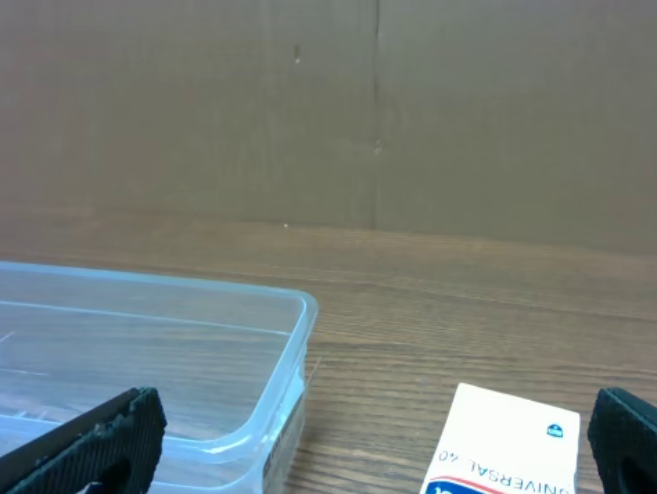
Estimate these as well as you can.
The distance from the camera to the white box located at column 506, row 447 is 26.5 cm.
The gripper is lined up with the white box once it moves 8.0 cm to the right and 14.6 cm down.
